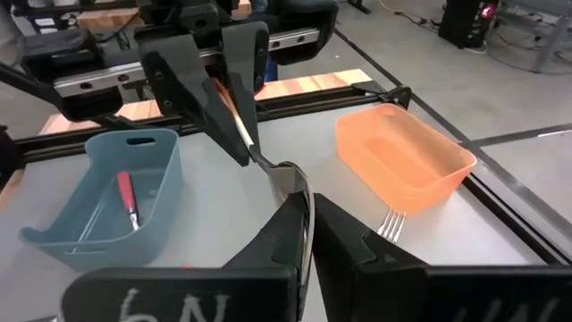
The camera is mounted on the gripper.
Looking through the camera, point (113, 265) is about 34.8 cm away.
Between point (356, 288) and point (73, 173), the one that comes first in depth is point (356, 288).
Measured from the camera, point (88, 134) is 55.1 cm away.
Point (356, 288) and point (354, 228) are 1.8 cm apart.
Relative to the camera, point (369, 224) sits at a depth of 40.4 cm.
